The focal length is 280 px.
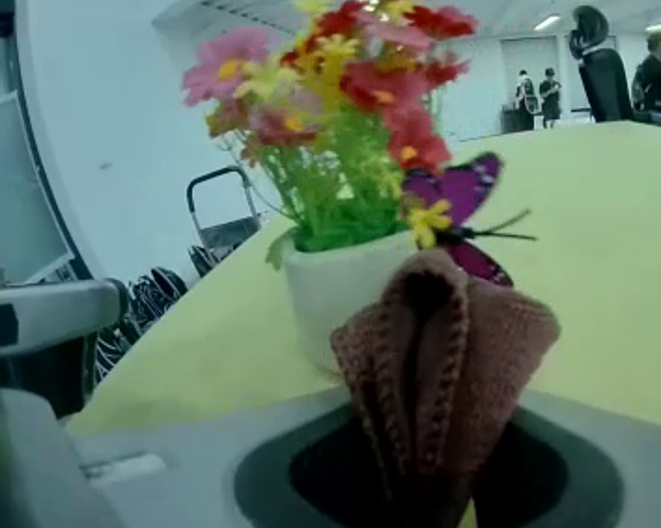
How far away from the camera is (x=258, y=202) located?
3.56 metres

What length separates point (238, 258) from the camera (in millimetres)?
436

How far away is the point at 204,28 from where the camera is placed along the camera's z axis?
8.588ft

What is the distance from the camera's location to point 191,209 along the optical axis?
74.77 inches

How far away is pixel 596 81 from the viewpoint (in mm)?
627

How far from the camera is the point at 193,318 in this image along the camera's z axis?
12.79 inches

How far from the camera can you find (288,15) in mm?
3280

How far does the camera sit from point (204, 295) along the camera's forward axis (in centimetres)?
36.3

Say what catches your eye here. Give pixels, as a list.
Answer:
- pot [338,290]
- cloth [439,357]
